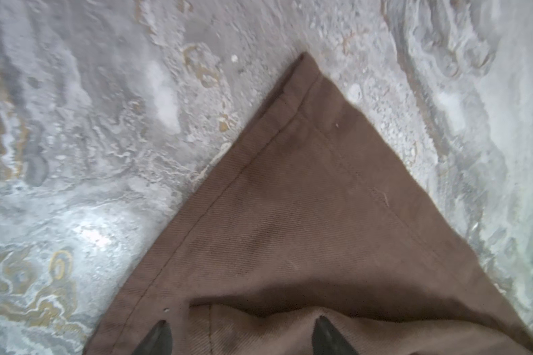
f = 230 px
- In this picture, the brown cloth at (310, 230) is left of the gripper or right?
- Right.
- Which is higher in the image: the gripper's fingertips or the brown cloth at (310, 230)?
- In the image, the brown cloth at (310, 230) appears higher than the gripper's fingertips.
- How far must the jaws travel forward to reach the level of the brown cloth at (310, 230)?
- 2.7 in along the approach axis.
